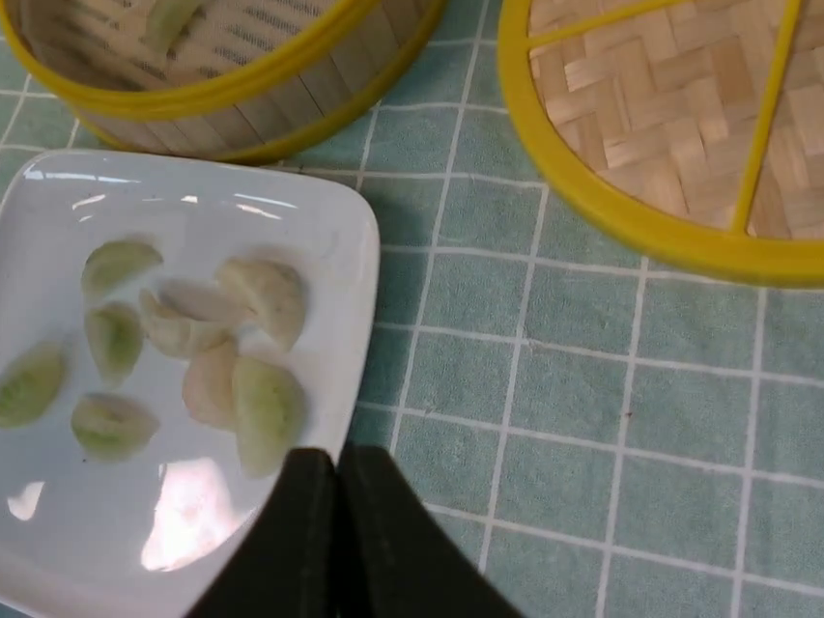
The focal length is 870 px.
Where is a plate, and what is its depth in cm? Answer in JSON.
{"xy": [89, 539], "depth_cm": 43.9}
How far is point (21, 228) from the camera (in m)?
0.508
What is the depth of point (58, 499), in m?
0.453
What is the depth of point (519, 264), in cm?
40.7
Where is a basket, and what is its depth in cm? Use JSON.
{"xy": [299, 51], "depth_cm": 41.5}
